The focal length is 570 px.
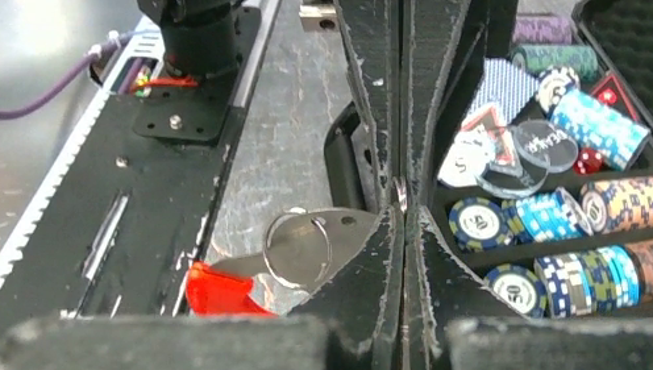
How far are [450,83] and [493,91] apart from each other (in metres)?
0.293

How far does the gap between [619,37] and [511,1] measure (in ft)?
1.288

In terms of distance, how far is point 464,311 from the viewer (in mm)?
80

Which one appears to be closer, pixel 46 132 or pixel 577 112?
pixel 577 112

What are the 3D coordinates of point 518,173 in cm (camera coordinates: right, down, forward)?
(13.4, -0.8, 38.4)

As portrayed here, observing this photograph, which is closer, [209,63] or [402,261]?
[402,261]

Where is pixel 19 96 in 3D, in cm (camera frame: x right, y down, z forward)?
(-26.0, -7.7, 52.7)

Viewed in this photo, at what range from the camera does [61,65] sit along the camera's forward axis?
1.822 ft

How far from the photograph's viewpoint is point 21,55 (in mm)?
564

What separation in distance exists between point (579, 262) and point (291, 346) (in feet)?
1.098

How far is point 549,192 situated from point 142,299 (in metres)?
0.283

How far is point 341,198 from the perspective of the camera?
42.9 cm

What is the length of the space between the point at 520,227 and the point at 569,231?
33 millimetres

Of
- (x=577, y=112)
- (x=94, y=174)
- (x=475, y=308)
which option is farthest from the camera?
(x=94, y=174)

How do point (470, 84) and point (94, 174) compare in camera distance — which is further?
point (94, 174)

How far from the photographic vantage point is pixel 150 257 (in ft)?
1.373

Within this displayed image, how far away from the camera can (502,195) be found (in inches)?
14.83

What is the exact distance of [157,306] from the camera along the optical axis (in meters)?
0.396

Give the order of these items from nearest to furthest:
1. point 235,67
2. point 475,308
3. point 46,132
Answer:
1. point 475,308
2. point 46,132
3. point 235,67

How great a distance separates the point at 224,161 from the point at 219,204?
43mm

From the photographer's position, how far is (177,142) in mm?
486

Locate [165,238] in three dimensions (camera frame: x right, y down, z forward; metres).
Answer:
(-0.112, 0.038, 0.428)

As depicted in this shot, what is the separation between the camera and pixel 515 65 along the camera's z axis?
0.473 metres
